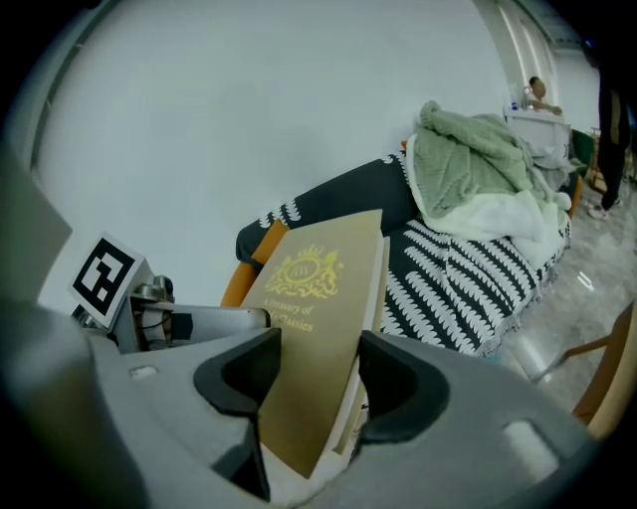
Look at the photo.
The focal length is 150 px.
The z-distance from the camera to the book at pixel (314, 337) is 0.097 m.
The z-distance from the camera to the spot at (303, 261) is 0.140 m.
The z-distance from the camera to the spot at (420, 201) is 0.533 m.
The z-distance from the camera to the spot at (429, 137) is 0.427 m.
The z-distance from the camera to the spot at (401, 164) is 0.561 m.
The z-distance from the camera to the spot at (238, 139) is 0.459 m.
